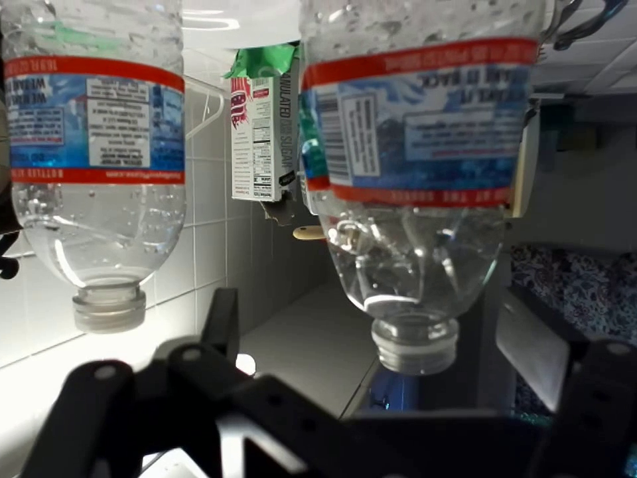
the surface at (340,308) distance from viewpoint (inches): 49.9
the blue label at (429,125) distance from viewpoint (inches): 5.1
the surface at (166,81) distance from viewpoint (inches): 6.9
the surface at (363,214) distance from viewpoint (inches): 5.9
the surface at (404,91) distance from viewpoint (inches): 5.1
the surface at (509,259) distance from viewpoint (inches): 56.9
